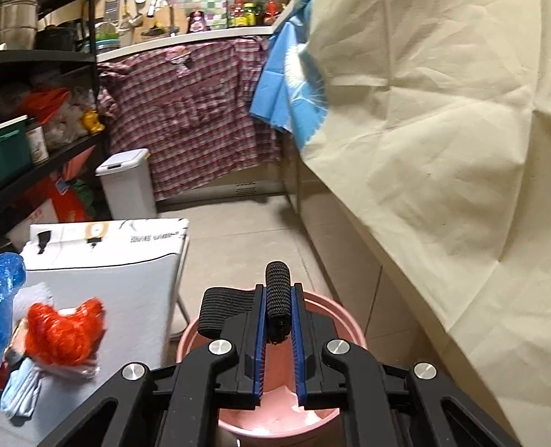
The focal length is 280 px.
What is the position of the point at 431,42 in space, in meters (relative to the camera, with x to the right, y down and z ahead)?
(0.136, -0.160, 0.182)

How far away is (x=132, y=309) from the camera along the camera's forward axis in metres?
0.351

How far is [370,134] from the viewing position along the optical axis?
1.038ft

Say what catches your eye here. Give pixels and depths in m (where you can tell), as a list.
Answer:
- white cardboard box (104, 251): 0.486 m
- rolled black strap (277, 301)
- white lidded bin (126, 186): 1.032 m
- red plastic bag (64, 331): 0.239 m
- pink bucket (279, 376): 0.529 m
- cream cloth (485, 154): 0.138 m

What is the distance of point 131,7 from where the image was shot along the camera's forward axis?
1.234m

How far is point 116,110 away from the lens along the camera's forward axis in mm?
1038

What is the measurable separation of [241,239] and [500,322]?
1019mm

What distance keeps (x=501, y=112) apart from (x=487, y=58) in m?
0.045

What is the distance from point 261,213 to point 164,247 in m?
0.813

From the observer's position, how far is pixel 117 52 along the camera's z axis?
94.0 cm

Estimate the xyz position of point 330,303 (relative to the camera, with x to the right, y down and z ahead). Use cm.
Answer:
(8.3, 12.2, 41.1)

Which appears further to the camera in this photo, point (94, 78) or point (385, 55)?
point (94, 78)

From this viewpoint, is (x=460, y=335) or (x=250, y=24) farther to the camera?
(x=250, y=24)

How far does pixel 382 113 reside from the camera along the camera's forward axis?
0.953 ft

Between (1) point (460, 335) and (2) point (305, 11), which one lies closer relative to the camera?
(1) point (460, 335)

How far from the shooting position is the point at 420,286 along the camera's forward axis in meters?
0.198

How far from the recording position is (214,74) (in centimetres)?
107.6

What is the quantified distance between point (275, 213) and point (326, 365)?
1.206 m
